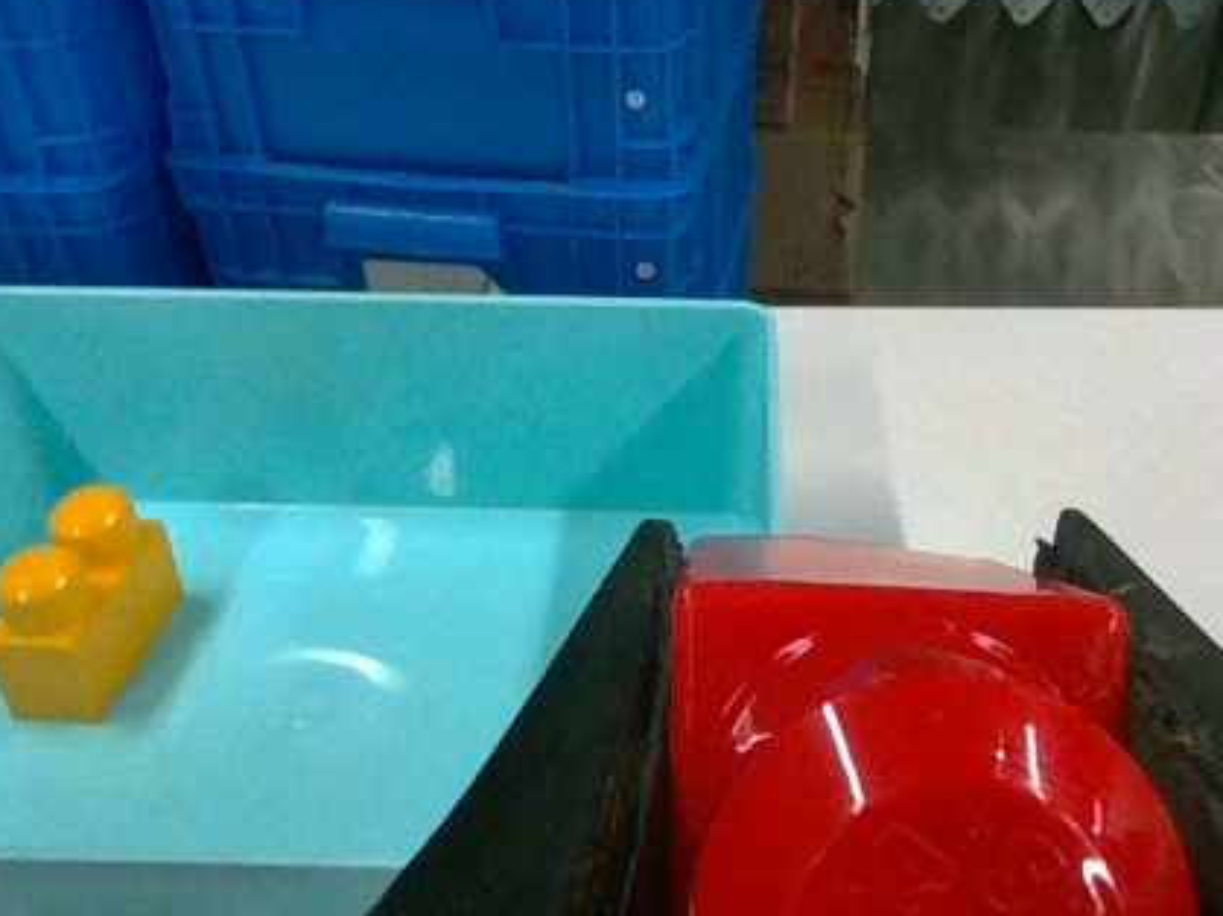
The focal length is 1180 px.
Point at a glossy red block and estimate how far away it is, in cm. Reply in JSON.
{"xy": [917, 809], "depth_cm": 6.2}
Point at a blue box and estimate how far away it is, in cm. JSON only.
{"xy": [398, 488], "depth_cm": 48.4}
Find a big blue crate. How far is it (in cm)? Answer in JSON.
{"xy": [561, 39], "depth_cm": 62.4}
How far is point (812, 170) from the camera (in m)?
1.112
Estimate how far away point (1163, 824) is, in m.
0.068
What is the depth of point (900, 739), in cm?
6.5
